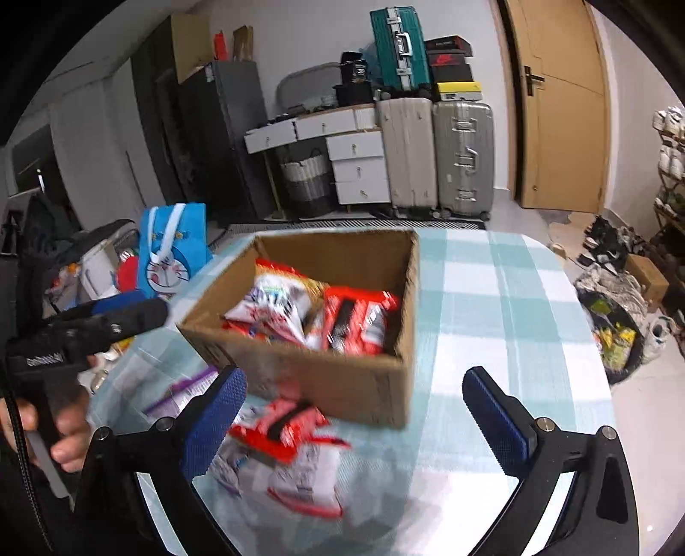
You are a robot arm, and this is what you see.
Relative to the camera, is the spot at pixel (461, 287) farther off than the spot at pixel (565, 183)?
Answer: no
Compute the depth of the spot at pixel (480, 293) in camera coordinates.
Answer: The spot at pixel (480, 293) sits about 0.36 m away.
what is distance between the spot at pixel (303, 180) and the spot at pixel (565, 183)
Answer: It's about 2.71 m.
